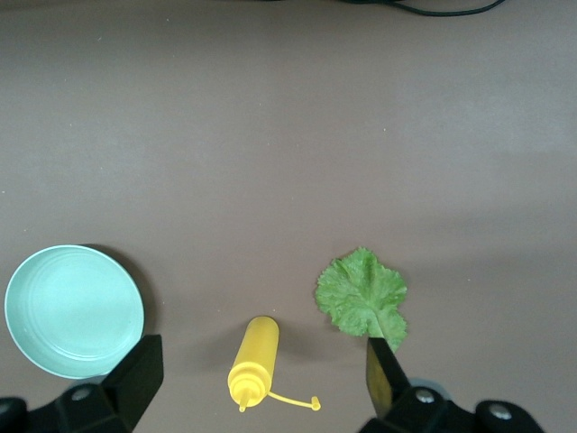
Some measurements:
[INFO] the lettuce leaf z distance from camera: 49.0 cm
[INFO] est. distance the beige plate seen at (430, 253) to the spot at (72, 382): no beige plate visible
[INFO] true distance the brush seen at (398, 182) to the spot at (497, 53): not in view
